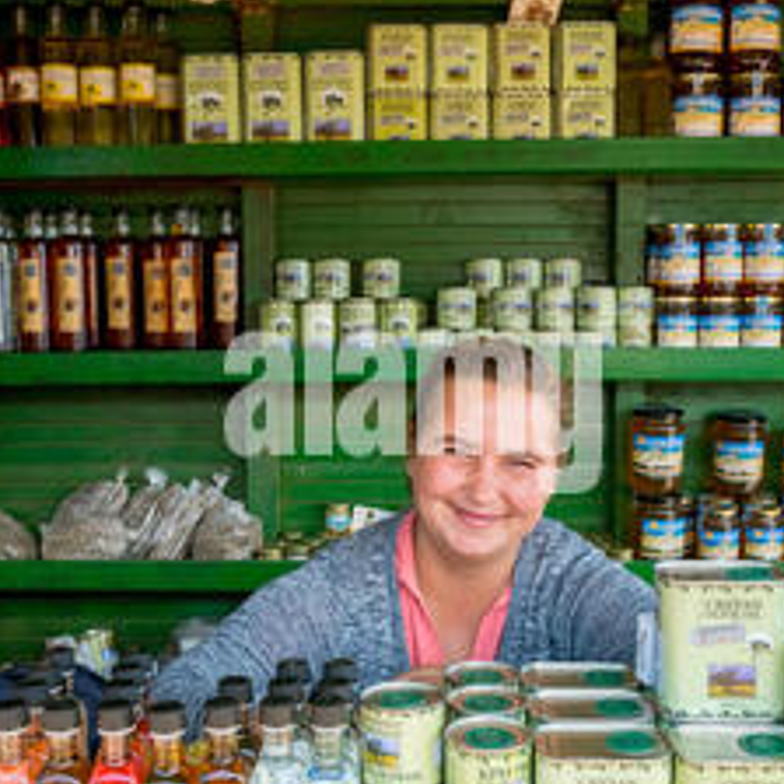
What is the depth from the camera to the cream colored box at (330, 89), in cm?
280.9
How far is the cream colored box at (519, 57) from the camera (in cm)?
277.9
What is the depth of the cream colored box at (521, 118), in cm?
278.4
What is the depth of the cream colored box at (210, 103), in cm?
283.0
